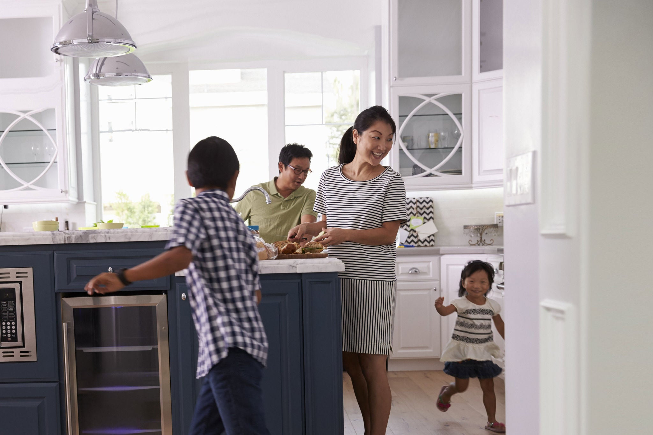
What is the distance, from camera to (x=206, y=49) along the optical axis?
4.76 metres

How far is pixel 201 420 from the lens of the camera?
1494 millimetres

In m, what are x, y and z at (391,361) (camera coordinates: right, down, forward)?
(0.45, 1.02, 4.00)

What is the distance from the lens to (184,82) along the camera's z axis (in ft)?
15.5

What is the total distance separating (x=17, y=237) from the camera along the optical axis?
2.17 meters

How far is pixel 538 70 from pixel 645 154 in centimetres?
26

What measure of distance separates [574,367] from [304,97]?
12.9 ft

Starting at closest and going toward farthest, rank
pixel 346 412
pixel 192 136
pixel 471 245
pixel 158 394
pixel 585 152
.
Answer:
1. pixel 585 152
2. pixel 158 394
3. pixel 346 412
4. pixel 471 245
5. pixel 192 136

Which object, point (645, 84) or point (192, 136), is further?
point (192, 136)

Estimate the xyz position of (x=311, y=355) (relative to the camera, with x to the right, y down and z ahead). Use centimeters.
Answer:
(-5, 49, 201)

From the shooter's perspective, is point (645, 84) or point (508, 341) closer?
point (645, 84)

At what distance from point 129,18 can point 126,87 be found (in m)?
0.58

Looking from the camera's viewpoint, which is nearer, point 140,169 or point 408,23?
point 408,23

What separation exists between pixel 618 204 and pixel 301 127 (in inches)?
150

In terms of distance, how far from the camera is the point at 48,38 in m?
4.48

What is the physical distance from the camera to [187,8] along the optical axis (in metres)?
4.52

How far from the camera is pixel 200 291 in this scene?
56.4 inches

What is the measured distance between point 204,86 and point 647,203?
4.42m

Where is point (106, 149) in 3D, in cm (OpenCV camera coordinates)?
(-205, -64, 530)

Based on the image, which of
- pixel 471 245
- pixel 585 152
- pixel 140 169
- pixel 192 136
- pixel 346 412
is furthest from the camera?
pixel 140 169

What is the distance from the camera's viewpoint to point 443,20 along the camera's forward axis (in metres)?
4.29

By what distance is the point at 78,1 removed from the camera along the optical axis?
4.46 meters

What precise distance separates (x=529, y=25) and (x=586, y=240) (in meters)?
0.48
